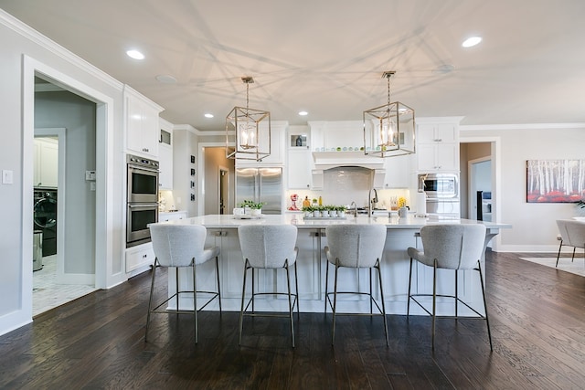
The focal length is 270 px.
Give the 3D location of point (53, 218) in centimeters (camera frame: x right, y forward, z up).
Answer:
(-456, 521, -45)

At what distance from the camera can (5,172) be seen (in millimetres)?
2275

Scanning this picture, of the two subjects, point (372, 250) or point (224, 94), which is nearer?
point (372, 250)

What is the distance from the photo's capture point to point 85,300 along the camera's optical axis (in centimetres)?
304

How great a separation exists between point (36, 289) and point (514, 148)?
27.6 feet

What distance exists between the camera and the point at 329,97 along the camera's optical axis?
4160 millimetres

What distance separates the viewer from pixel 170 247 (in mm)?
2205

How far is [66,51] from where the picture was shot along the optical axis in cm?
284

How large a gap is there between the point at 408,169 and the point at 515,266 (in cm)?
242

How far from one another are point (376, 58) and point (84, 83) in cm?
330

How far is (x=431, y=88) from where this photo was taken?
12.5 feet

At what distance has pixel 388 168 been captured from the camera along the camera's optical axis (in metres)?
5.63

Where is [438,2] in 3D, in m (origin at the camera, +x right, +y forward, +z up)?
(1.13, 2.12, 1.50)

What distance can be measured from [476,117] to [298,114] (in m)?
3.39

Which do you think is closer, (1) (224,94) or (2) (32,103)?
(2) (32,103)

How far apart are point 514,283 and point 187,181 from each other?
18.5ft

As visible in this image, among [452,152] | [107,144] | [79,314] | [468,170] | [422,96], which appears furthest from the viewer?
[468,170]

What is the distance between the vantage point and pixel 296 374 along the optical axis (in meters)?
1.76

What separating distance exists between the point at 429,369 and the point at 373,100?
3.68m

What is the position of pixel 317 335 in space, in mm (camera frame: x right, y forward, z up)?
(207, 2250, -1158)

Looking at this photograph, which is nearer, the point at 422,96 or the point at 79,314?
the point at 79,314

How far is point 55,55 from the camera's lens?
2.78m

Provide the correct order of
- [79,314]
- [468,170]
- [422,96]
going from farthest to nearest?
[468,170]
[422,96]
[79,314]
